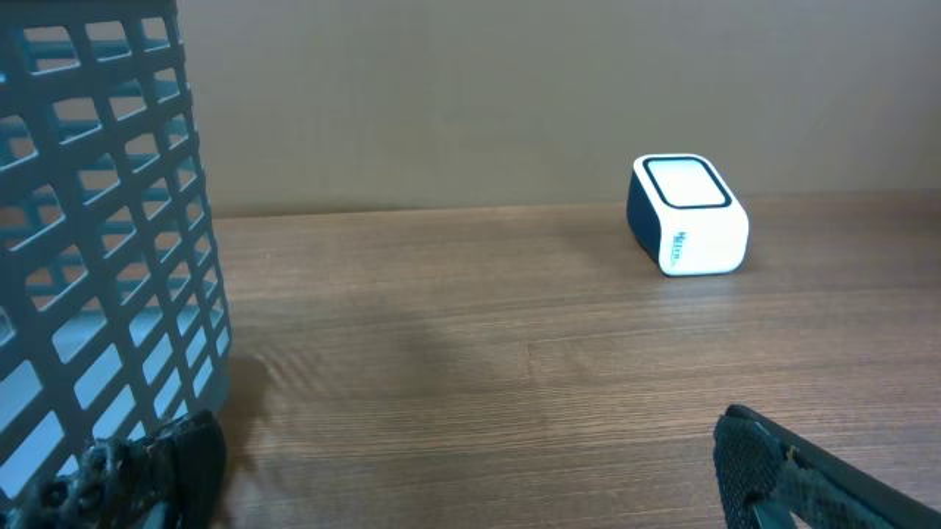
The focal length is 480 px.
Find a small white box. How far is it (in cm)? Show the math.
Position in the image: (687, 219)
Endpoints: (627, 215), (746, 215)
Apparent size = 746 − 627 = 119 px
Physical size ≈ 12.1 cm
Depth = focal length × physical size / apparent size = 480 × 12.1 / 119 = 48.8 cm
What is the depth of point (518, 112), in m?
0.58
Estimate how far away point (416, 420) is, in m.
0.32
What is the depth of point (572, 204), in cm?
63.2
